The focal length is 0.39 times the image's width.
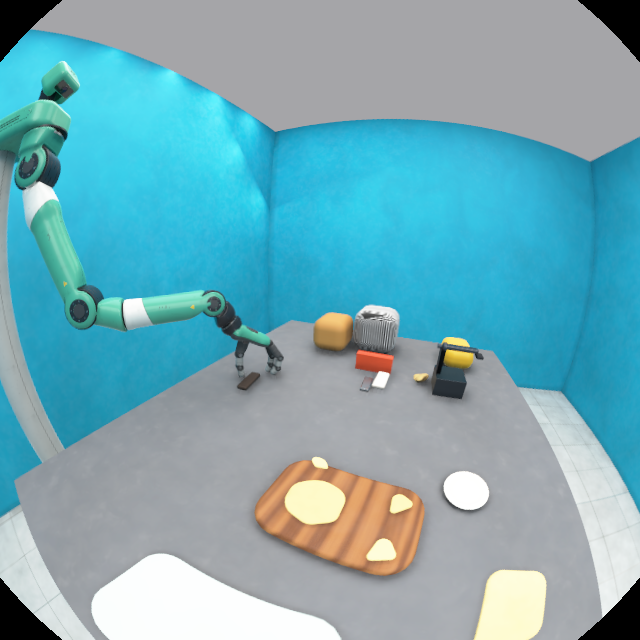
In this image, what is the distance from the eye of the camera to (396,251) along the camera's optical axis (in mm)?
2148

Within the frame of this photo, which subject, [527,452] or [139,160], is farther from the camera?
[139,160]

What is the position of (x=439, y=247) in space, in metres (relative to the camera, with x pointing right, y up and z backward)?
(1.078, 0.654, -1.991)

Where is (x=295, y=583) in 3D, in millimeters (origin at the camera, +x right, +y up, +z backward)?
(-33, -358, -197)

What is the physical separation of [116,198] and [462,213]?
2.614m

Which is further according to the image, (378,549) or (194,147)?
(194,147)

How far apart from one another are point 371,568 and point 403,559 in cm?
4.8

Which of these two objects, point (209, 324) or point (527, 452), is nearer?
point (527, 452)

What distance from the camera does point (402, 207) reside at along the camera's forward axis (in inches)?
79.45

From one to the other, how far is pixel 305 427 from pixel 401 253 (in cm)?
197.0

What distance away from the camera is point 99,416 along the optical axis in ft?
3.307

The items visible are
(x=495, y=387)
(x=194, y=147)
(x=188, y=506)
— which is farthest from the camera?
(x=194, y=147)

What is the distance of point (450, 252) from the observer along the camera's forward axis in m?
1.964

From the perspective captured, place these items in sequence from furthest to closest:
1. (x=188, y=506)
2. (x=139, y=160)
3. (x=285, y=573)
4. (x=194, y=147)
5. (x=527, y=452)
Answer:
(x=194, y=147) → (x=139, y=160) → (x=527, y=452) → (x=188, y=506) → (x=285, y=573)

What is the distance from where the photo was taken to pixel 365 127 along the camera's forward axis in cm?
189.9

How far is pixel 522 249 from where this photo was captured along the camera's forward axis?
1.677m

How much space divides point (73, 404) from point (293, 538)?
1485 millimetres

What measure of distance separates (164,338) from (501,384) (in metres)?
1.942

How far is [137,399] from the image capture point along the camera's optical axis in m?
1.303

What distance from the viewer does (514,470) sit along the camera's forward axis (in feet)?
1.161

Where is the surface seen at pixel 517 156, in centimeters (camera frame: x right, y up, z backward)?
(186.0, 154.0, -143.2)

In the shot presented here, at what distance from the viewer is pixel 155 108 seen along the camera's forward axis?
936 millimetres

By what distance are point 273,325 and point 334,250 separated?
44.04 inches
